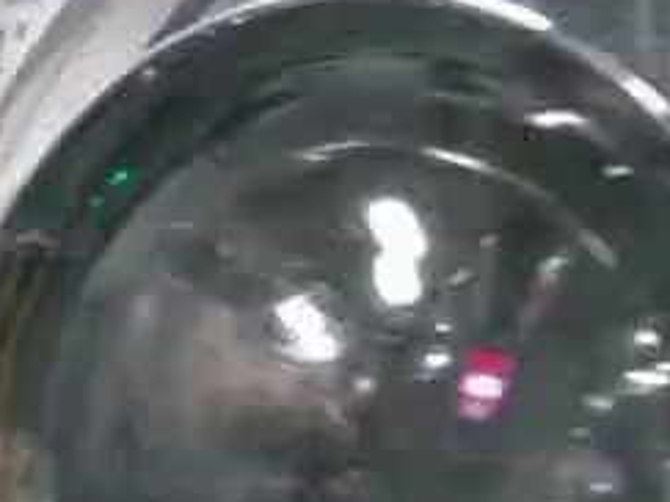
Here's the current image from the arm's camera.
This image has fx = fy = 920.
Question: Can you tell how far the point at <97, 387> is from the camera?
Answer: 52.4 cm

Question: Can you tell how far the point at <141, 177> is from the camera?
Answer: 51.6 cm

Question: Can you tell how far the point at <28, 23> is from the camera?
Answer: 59.6 cm

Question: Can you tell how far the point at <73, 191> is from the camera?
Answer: 52.0 cm

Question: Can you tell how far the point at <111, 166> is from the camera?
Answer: 51.4 cm

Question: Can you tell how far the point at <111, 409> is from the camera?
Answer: 51.7 cm

